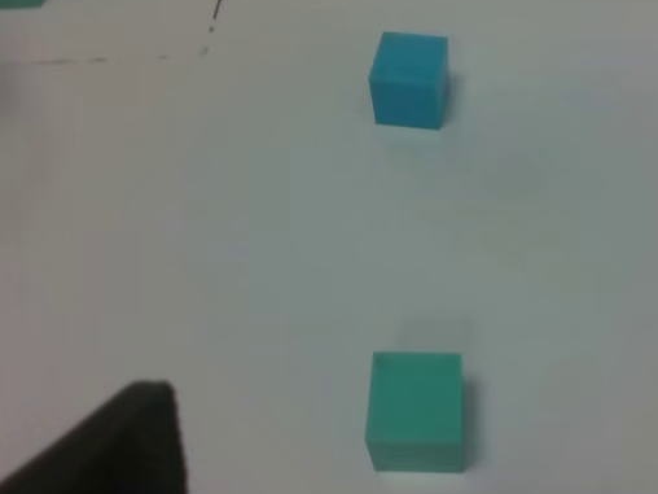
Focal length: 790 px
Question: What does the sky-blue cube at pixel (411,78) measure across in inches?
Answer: around 1.7 in

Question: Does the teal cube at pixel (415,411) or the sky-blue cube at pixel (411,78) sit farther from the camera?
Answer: the sky-blue cube

